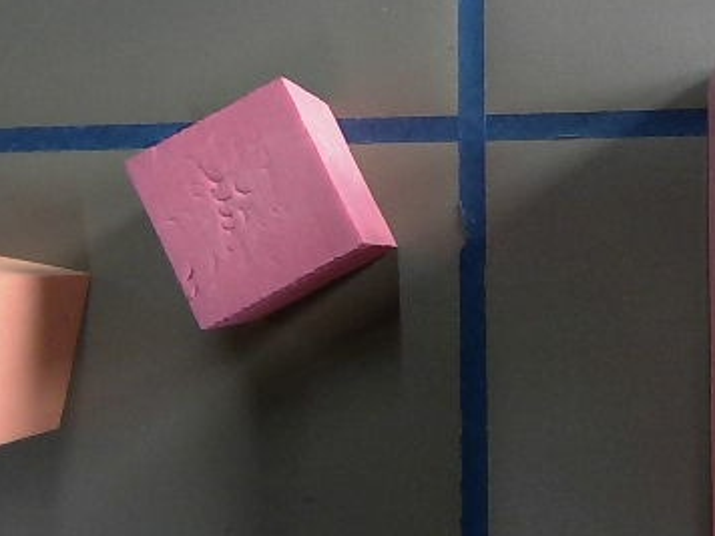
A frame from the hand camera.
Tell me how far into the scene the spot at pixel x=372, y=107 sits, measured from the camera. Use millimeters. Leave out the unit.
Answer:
356
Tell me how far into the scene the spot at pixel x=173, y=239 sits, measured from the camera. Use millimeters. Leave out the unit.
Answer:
312
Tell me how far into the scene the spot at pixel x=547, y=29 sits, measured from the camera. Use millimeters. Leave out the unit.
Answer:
341
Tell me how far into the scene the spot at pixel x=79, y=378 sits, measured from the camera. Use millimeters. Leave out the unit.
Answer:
383
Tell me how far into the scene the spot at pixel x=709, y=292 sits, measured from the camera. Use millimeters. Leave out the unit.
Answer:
328
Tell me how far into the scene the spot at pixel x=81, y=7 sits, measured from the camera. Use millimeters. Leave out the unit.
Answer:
382
